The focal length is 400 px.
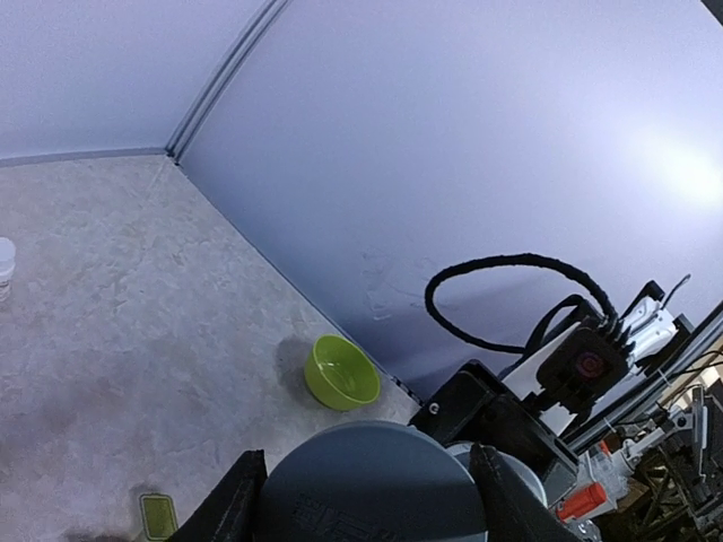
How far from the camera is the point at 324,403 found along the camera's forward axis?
0.498 m

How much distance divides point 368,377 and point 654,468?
3.948m

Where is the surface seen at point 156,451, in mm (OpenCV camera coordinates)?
(-187, 163, 304)

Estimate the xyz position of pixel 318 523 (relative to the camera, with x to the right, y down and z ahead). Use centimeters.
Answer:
(-0.9, 5.3, 7.2)

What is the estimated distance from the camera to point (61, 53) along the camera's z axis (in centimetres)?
35.6

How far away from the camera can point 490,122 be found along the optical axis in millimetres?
601

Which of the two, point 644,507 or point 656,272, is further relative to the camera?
point 644,507

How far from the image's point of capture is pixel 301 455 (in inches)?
3.15

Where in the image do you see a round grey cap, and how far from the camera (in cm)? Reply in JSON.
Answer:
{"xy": [373, 480], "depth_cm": 7.6}

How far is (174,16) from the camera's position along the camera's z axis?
0.472 m

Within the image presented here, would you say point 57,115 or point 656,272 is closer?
point 57,115

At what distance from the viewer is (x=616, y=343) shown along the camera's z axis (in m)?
0.161

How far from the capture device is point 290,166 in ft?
2.336

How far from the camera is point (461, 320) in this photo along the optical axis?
2.293 ft

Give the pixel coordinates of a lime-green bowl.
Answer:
[340,373]

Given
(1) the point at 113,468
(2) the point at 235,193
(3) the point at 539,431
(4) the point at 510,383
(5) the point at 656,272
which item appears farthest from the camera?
(2) the point at 235,193

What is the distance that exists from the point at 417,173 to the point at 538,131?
21.8 cm

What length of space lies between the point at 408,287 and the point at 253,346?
1.039 feet

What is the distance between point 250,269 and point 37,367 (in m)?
0.385
